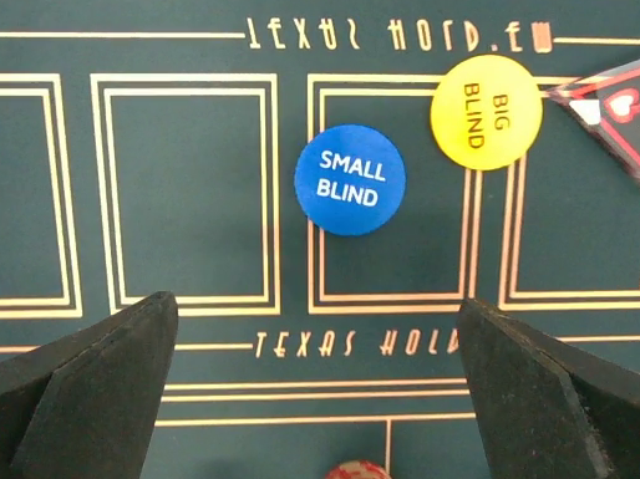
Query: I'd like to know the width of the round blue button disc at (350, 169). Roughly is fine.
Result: About 0.05 metres across.
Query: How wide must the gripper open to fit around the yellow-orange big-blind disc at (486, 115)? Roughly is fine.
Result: My estimate is 0.05 metres.
